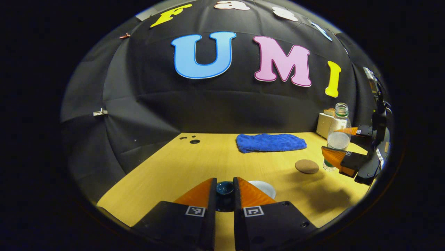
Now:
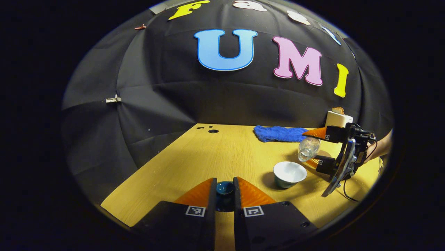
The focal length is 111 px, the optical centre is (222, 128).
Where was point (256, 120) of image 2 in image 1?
[240, 127]
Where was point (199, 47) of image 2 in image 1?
[176, 55]
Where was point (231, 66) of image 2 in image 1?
[208, 73]
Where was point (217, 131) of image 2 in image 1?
[199, 141]
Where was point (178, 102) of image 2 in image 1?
[161, 113]
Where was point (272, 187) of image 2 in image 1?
hidden
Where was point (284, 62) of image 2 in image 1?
[266, 64]
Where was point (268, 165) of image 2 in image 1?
hidden
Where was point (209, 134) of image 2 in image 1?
[191, 144]
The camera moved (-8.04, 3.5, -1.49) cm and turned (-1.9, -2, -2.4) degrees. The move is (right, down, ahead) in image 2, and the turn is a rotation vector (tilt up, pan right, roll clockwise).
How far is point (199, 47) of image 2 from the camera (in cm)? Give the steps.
Same point in image 1: (176, 55)
Lens distortion: too large to triangulate
Depth by eye ≈ 42.3 cm
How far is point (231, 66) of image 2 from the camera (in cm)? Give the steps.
Same point in image 1: (208, 73)
Lens distortion: too large to triangulate
Depth by eye ≈ 47.1 cm
